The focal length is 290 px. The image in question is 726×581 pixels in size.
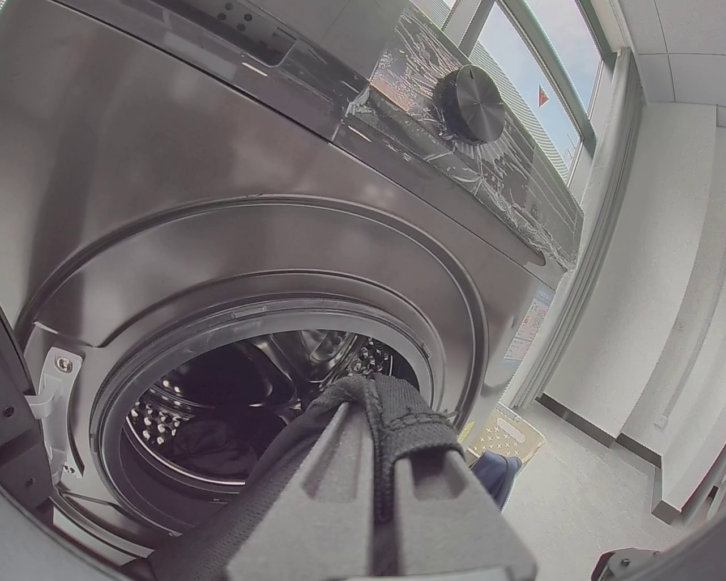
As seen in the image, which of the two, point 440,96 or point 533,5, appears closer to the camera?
point 440,96

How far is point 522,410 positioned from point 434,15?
247.7cm

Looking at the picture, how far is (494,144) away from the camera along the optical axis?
0.205 m

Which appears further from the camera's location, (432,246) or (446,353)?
(446,353)

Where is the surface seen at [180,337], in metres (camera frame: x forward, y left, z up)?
(0.165, 0.110, -0.032)

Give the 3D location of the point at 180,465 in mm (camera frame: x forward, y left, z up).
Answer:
(310, 221, -223)

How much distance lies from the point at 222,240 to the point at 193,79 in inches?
3.43

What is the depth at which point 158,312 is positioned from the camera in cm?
15.7

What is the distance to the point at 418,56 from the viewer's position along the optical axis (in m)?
0.150

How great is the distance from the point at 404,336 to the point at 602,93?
2.680 meters

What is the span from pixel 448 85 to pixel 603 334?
2531 mm

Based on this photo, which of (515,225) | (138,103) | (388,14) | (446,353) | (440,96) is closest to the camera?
(138,103)

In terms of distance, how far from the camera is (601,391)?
6.017 ft

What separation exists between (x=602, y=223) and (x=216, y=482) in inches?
94.18

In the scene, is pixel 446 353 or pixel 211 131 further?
pixel 446 353

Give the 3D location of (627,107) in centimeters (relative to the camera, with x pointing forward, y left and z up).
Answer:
(143.8, -203.7, 128.9)

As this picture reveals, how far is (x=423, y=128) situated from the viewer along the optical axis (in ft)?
0.550

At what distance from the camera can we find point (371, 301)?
226mm

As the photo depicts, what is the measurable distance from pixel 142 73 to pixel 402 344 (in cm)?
25.5

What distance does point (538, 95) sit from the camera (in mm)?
1271

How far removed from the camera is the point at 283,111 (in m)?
0.134

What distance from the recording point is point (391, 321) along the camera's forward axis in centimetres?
23.9

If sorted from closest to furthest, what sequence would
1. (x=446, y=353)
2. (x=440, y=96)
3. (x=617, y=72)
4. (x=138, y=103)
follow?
(x=138, y=103)
(x=440, y=96)
(x=446, y=353)
(x=617, y=72)
